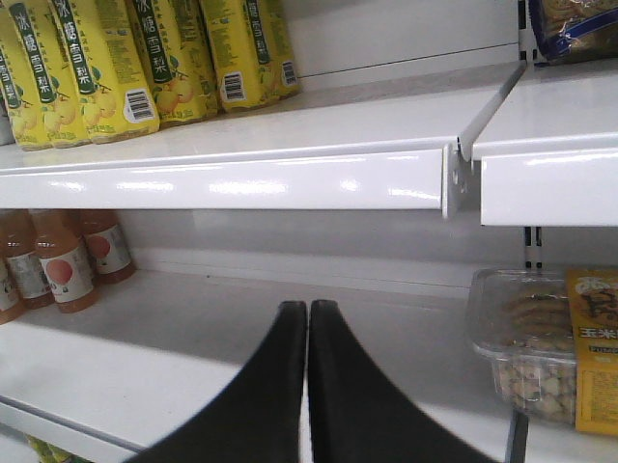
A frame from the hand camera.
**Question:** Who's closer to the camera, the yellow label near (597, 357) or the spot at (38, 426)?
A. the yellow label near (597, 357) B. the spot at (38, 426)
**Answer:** A. the yellow label near (597, 357)

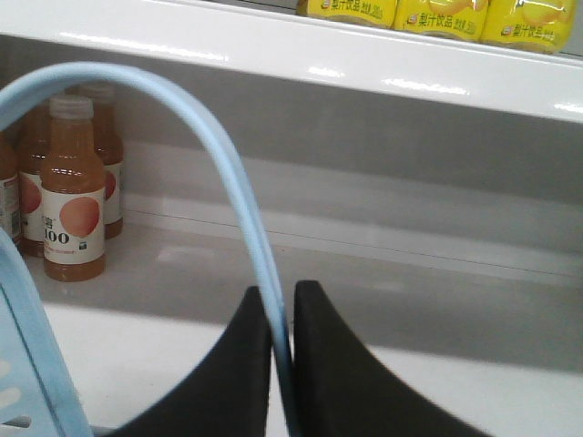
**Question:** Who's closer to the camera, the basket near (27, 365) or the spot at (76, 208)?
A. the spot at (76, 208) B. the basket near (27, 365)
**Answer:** B. the basket near (27, 365)

